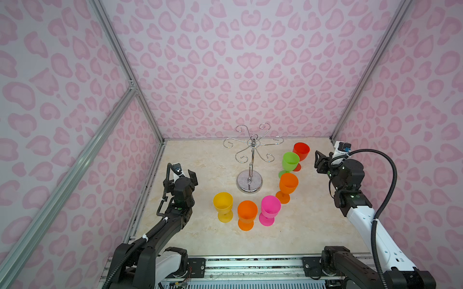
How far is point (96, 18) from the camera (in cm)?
70.9
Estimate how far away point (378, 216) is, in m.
0.502
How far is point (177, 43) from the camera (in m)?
0.824
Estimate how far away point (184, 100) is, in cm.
104.2
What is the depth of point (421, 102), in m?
0.682
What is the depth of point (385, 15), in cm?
74.6
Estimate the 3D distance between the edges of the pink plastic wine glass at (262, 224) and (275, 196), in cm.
18.9
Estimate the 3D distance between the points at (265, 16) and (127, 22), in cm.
58.2
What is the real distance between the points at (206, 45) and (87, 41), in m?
0.455
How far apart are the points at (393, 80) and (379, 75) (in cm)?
8.7
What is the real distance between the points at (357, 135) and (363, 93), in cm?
23.3
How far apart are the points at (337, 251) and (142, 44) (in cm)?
117.7
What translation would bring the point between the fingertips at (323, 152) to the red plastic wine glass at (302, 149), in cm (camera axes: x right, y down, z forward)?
-2.3, -1.7, 17.9
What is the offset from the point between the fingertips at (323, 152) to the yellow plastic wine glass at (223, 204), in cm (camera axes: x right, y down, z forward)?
-43.3, 23.9, 5.4
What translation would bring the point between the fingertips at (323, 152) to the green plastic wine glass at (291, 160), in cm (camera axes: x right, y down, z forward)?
-8.1, 4.2, 19.0
